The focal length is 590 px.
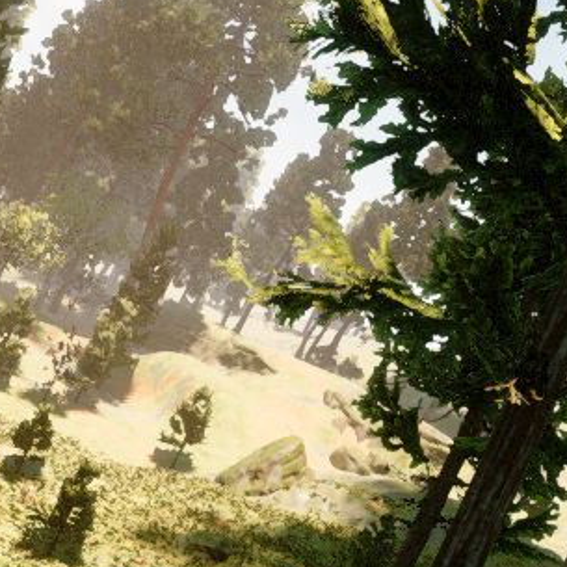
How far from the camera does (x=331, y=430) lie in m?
60.8

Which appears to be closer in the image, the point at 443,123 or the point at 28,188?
the point at 443,123

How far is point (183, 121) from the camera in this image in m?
74.0

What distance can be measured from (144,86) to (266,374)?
33.0 metres

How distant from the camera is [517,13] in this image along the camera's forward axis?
627 centimetres

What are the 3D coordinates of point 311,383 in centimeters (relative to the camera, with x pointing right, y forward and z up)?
(293, 6559, -1146)

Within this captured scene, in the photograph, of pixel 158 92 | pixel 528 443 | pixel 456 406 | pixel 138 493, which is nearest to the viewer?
pixel 528 443

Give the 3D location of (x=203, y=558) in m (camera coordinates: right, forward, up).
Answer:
(-3.13, 21.85, -10.72)

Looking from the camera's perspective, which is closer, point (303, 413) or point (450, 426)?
point (303, 413)

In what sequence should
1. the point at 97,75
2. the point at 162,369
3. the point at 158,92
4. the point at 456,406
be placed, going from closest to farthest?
1. the point at 456,406
2. the point at 162,369
3. the point at 97,75
4. the point at 158,92

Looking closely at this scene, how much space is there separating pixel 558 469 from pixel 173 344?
66763 mm

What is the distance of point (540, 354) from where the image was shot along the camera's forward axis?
7126 mm

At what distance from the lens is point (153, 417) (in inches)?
2035

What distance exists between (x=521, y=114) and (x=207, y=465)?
3987cm

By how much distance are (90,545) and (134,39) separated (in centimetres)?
5953

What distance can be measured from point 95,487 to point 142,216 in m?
55.9

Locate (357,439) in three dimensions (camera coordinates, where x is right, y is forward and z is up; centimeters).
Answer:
(759, 6108, -1651)

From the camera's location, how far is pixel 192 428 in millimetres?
41296

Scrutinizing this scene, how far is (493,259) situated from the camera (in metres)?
17.3

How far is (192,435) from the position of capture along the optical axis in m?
40.2

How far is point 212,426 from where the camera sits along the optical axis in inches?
1965

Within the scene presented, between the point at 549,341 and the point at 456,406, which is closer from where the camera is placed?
the point at 549,341

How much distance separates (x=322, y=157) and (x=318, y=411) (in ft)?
114
